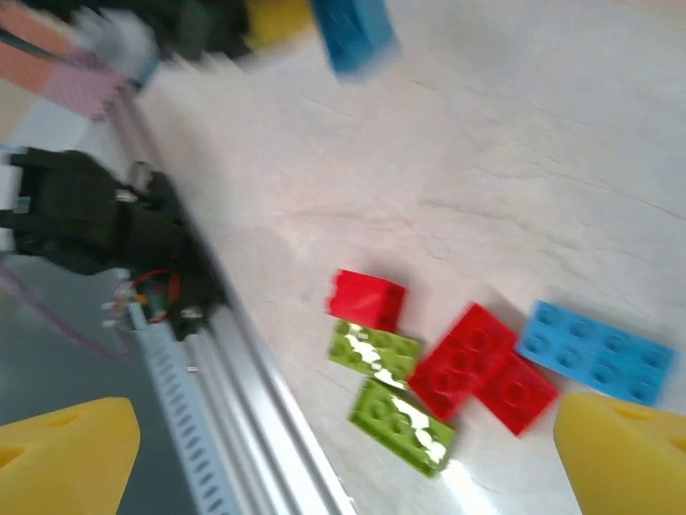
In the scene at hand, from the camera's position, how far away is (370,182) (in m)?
0.324

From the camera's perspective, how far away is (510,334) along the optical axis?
8.96 inches

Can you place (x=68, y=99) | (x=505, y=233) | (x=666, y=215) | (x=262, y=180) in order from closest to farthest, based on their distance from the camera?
(x=666, y=215) < (x=505, y=233) < (x=262, y=180) < (x=68, y=99)

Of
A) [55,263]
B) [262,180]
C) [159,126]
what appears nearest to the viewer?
[55,263]

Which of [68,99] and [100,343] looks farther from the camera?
[68,99]

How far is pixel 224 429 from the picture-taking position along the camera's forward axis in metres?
0.347

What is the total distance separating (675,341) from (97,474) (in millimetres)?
245

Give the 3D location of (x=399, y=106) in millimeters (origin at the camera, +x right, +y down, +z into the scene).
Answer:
(47, -118, 325)

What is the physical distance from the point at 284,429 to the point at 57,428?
26.0 cm

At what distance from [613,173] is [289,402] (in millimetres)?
261

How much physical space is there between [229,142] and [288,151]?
0.085 m

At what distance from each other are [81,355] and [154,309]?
15.3 centimetres

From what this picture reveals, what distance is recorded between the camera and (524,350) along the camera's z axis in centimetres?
22.1

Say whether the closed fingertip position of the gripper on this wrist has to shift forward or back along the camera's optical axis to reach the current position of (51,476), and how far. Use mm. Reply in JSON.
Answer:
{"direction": "back", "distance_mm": 25}

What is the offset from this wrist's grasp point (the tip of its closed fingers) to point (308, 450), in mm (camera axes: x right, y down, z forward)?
(-23, 102, 208)

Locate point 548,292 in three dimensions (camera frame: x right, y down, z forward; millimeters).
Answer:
(120, 19, 240)

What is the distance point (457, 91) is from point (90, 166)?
0.288 m

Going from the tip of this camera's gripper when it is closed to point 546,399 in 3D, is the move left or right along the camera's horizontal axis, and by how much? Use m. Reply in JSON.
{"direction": "right", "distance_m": 0.104}

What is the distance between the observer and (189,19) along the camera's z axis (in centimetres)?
17.4

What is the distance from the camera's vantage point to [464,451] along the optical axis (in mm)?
245

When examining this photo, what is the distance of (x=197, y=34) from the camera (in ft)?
0.591

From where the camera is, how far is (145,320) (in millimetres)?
429

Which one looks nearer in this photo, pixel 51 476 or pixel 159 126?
pixel 51 476

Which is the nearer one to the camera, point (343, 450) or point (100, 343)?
point (343, 450)

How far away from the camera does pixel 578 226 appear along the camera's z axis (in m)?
0.239

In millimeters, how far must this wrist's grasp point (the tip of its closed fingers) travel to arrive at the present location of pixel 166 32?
178

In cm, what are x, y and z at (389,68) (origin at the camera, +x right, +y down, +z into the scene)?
(4.2, -15.4, 33.9)
